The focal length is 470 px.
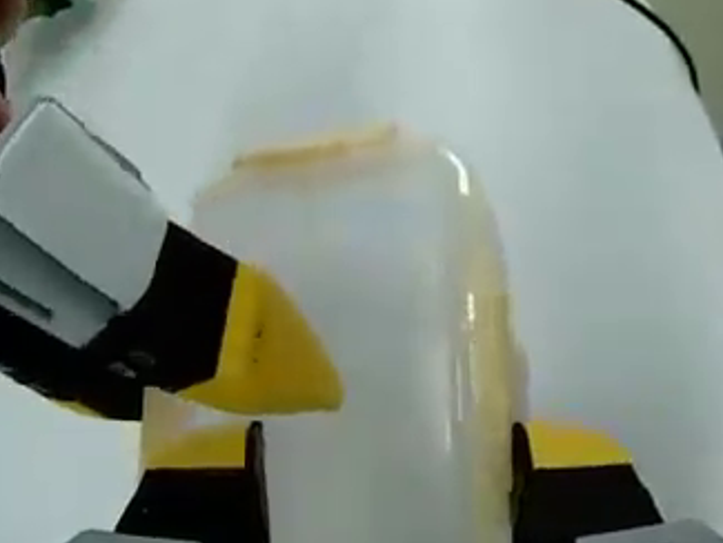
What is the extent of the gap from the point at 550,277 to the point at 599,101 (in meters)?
0.096

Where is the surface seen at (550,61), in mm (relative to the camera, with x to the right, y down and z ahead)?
(102, -110, 220)

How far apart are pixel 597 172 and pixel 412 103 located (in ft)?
0.342

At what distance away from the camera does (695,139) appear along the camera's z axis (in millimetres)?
180

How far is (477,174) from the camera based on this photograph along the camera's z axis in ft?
0.706

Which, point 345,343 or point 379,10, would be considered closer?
point 345,343

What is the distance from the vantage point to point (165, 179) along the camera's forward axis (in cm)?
28.8

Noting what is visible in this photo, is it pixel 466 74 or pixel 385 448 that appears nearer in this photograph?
pixel 385 448

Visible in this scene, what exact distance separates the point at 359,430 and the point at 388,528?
0.045 metres

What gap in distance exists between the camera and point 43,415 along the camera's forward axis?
0.265 metres

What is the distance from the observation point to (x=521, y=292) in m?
0.192

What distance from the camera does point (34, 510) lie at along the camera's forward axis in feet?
0.802

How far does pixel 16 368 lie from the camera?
108 mm

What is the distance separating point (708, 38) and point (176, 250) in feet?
4.915

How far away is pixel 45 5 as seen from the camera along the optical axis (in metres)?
0.399

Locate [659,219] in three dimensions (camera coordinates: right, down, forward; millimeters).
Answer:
(131, -19, 178)

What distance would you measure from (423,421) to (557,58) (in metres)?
0.195

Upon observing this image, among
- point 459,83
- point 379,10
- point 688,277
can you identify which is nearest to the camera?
point 688,277

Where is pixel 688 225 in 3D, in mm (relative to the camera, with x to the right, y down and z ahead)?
(144, -16, 172)

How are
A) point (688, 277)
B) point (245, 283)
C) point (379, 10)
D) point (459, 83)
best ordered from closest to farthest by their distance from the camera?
point (245, 283) → point (688, 277) → point (459, 83) → point (379, 10)

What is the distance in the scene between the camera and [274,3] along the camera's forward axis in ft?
1.032

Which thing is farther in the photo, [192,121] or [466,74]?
[192,121]

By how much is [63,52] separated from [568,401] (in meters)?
0.601
